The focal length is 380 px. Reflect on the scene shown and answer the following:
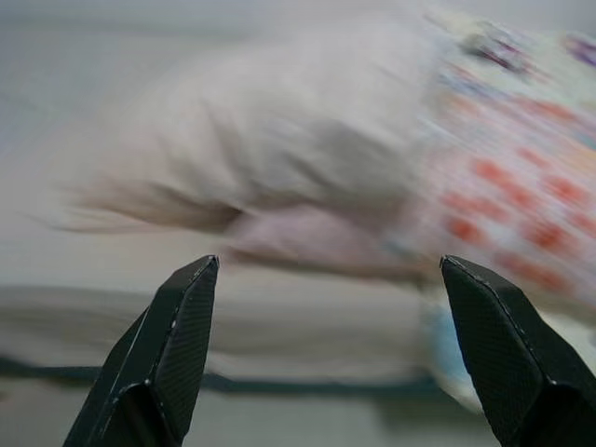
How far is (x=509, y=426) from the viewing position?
0.246ft

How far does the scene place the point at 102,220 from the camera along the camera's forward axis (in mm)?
592

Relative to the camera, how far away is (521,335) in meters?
0.074

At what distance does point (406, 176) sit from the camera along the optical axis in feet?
1.431

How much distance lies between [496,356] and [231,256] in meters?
0.493

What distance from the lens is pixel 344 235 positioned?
1.591 ft

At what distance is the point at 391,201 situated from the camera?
0.446 meters

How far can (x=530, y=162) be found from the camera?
446mm

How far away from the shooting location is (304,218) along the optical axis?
1.580 feet

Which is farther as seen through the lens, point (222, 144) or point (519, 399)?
point (222, 144)

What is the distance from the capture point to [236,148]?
0.451 m

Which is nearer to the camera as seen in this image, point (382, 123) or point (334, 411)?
point (382, 123)

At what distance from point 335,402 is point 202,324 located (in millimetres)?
861

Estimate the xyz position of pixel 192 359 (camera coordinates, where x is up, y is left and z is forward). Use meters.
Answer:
(-0.032, 0.024, 0.084)

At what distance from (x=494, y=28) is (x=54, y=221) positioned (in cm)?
111.6

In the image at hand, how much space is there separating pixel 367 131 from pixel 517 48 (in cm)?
79.9

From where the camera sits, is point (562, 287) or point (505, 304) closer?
point (505, 304)

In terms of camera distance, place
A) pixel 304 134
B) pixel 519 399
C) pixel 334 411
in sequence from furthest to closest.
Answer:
pixel 334 411 → pixel 304 134 → pixel 519 399

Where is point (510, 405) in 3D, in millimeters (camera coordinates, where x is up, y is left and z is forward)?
(-37, -42, 75)

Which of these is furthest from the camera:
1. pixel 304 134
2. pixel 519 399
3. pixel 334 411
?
pixel 334 411

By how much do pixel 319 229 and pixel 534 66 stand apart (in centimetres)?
77.4

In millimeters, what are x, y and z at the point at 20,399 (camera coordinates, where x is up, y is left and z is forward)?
(-401, 621, 839)

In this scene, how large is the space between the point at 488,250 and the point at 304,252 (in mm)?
229
